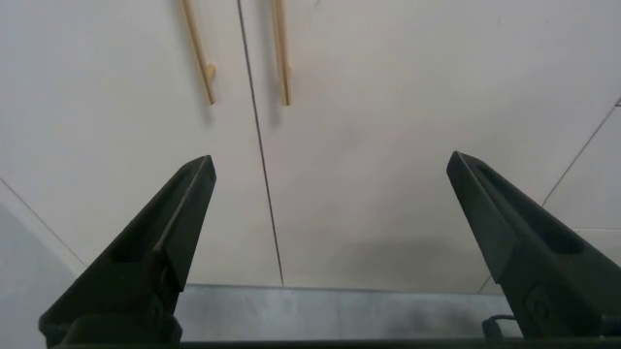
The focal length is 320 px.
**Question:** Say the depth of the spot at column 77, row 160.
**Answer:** 42.9 centimeters.

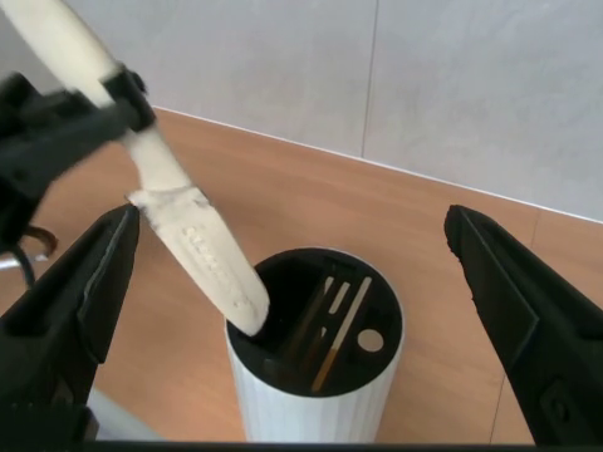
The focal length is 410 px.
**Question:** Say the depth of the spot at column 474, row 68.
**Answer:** 62.3 centimeters.

